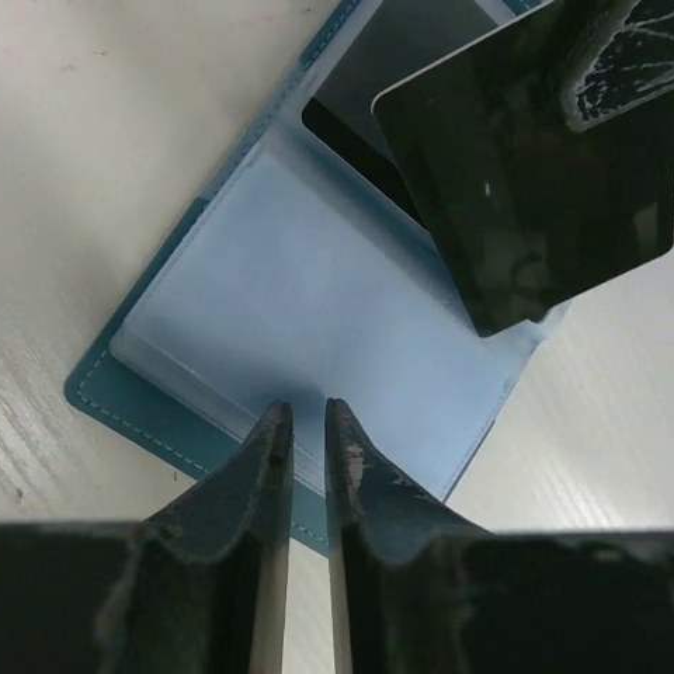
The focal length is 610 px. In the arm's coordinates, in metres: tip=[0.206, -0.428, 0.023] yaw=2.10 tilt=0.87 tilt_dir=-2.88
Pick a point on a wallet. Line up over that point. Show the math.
Wallet: pixel (330, 323)
Spot straight below the gripper: (304, 412)
Error right in the picture ≈ 0.007 m
Error up in the picture ≈ 0.022 m
Picture right, in the arm's axes = (cos(yaw), sin(yaw)) = (cos(2.10), sin(2.10)) = (-0.505, 0.863)
Picture up, in the arm's axes = (-sin(yaw), cos(yaw)) = (-0.863, -0.505)
Move = error right · picture right + error up · picture up = 0.007 · (-0.505, 0.863) + 0.022 · (-0.863, -0.505) = (-0.023, -0.005) m
Goal = tip + move = (0.206, -0.428) + (-0.023, -0.005) = (0.183, -0.433) m
Length of the move = √((-0.023)² + (-0.005)²) = 0.024 m
Lined up already (within 0.02 m)? 0.024 ≥ 0.02, so no
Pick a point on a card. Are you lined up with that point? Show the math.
Card: pixel (541, 184)
Spot straight below the gripper: (304, 412)
Error right in the picture ≈ 0.041 m
Error up in the picture ≈ 0.051 m
Picture right, in the arm's axes = (cos(yaw), sin(yaw)) = (cos(2.10), sin(2.10)) = (-0.505, 0.863)
Picture up, in the arm's axes = (-sin(yaw), cos(yaw)) = (-0.863, -0.505)
Move = error right · picture right + error up · picture up = 0.041 · (-0.505, 0.863) + 0.051 · (-0.863, -0.505) = (-0.065, 0.010) m
Goal = tip + move = (0.206, -0.428) + (-0.065, 0.010) = (0.141, -0.418) m
Length of the move = √((-0.065)² + 0.010²) = 0.066 m
Lined up (within 0.02 m)? 0.066 ≥ 0.02, so no
